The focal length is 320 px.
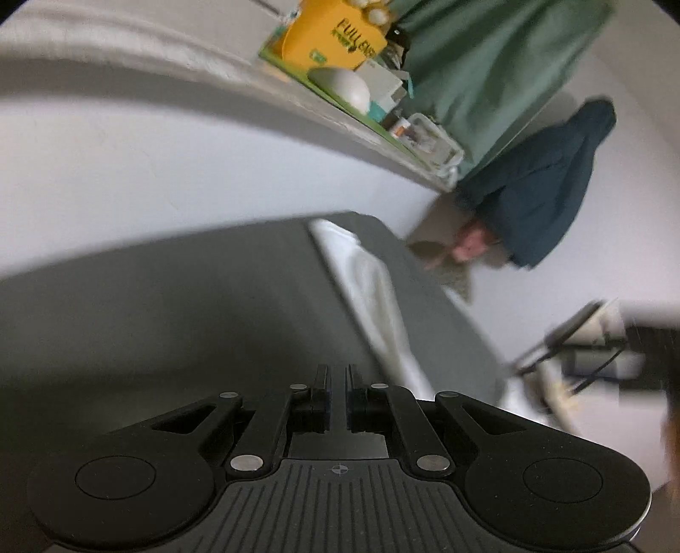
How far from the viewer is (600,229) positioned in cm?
135.2

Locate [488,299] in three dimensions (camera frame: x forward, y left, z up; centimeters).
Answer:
(177.8, -91.2, 3.6)

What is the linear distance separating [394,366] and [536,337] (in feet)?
5.97

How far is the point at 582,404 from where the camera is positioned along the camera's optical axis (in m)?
1.58

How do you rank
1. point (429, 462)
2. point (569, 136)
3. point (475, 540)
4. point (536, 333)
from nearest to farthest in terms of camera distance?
point (475, 540)
point (429, 462)
point (569, 136)
point (536, 333)

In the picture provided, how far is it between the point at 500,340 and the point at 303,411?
6.565 feet

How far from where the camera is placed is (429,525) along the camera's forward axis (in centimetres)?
4.4

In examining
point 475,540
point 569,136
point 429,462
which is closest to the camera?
point 475,540

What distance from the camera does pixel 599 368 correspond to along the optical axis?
1484 millimetres

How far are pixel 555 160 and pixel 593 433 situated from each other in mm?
1768

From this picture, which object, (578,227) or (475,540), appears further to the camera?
(578,227)

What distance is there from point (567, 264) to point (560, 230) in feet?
1.06

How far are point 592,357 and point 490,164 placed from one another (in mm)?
1308

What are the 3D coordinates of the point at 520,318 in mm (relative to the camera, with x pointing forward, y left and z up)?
(1721, -1112, -76)

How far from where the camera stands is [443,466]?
60 millimetres

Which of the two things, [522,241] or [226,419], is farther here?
[522,241]

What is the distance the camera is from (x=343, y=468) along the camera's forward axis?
0.06 meters

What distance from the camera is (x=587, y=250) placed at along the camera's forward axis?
1422 mm

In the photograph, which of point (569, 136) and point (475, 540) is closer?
point (475, 540)

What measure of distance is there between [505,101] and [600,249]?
102.0 centimetres

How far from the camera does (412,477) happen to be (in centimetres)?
6.0

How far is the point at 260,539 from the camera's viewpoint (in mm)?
42

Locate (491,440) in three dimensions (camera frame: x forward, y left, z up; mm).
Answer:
(67, -37, -32)
